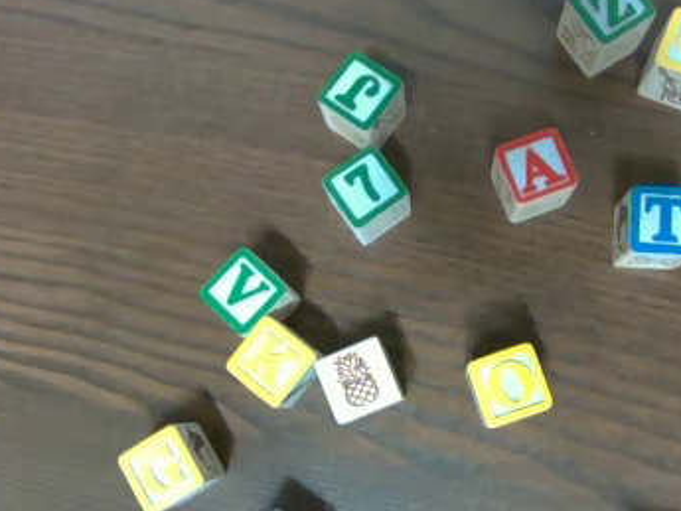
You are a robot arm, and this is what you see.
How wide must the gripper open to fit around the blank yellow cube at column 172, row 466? 4cm wide.
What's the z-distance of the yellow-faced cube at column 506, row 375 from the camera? 27cm from the camera.
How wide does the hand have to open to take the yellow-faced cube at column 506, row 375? That'd be about 3cm.
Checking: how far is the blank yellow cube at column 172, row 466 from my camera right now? 28cm, roughly.
